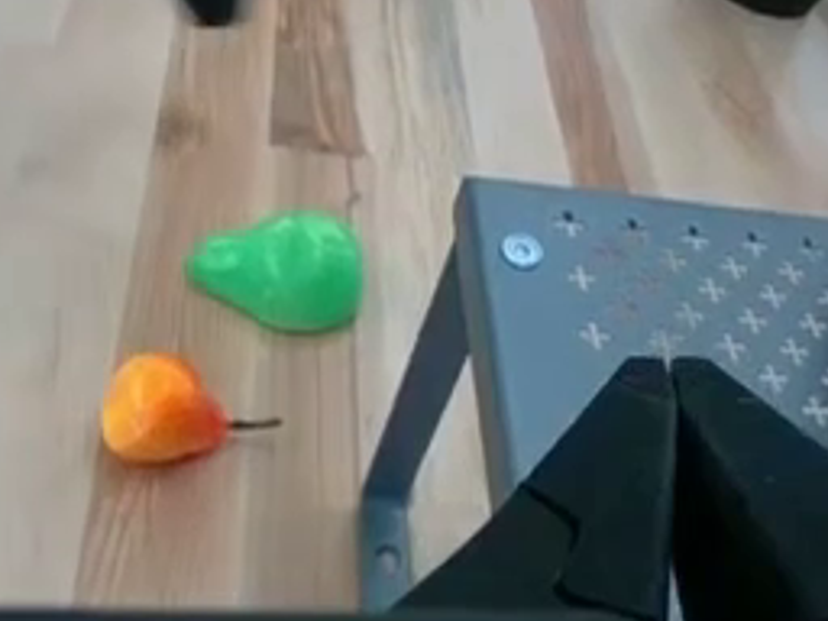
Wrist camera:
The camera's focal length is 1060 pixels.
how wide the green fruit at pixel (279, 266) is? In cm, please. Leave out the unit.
3.9

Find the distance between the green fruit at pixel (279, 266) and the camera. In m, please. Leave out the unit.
0.363

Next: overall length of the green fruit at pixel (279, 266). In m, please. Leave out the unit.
0.059

